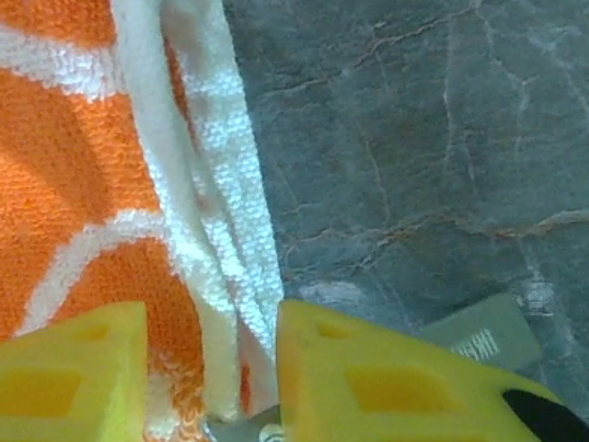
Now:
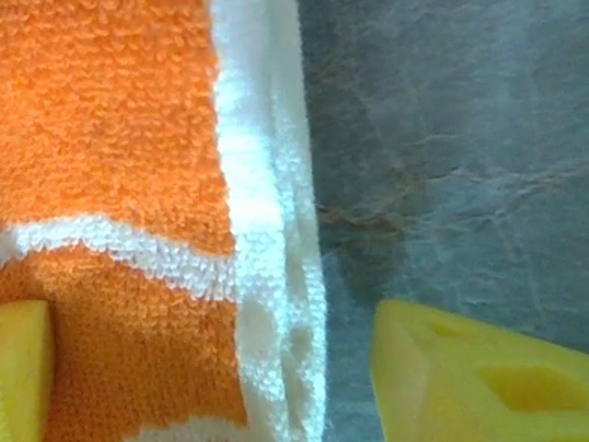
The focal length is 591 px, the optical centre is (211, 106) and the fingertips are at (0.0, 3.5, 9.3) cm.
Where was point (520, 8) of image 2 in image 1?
[350, 101]
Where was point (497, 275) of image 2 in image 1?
[375, 310]
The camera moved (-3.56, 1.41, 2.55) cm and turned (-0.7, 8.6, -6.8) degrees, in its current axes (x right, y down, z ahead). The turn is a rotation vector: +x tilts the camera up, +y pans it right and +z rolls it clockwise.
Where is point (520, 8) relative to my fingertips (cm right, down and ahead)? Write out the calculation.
In image 1: (350, 101)
Lens distortion: small
Corrected for the turn = (350, 101) rotated by (0.7, -8.6, 6.8) degrees = (259, 105)
Parallax in x = 259 − 520 = -261 px
Pixels from centre = 259 − 211 = 48 px
Depth = (focal length × move right − pixels from centre × move ahead) ÷ parallax = (591 × (-3.56) − 48 × 2.55) ÷ (-261) = (-2103.96 − 122.4) ÷ (-261) = -2226.36 ÷ (-261) = 8.5 cm
Right of the camera = (x − centre x) × depth ÷ focal length = (520 − 211) × 8.5 ÷ 591 = 4.4 cm
Down from the camera = (y − centre y) × depth ÷ focal length = (8 − 106) × 8.5 ÷ 591 = -1.4 cm
Offset = (right, down, depth) − fingertips = (4.4, -1.4, 8.5) − (0.0, 3.5, 9.3) = (4.4, -4.9, -0.8) cm
Between the fingers? no
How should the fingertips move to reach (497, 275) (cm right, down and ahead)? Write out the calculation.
In image 1: (375, 310)
Lens distortion: small
Corrected for the turn = (375, 310) rotated by (0.7, -8.6, 6.8) degrees = (259, 309)
Parallax in x = 259 − 497 = -238 px
Pixels from centre = 259 − 211 = 48 px
Depth = (focal length × move right − pixels from centre × move ahead) ÷ parallax = (591 × (-3.56) − 48 × 2.55) ÷ (-238) = (-2103.96 − 122.4) ÷ (-238) = -2226.36 ÷ (-238) = 9.4 cm
Right of the camera = (x − centre x) × depth ÷ focal length = (497 − 211) × 9.4 ÷ 591 = 4.5 cm
Down from the camera = (y − centre y) × depth ÷ focal length = (275 − 106) × 9.4 ÷ 591 = 2.7 cm
Offset = (right, down, depth) − fingertips = (4.5, 2.7, 9.4) − (0.0, 3.5, 9.3) = (4.5, -0.8, 0.1) cm
Between the fingers? maybe
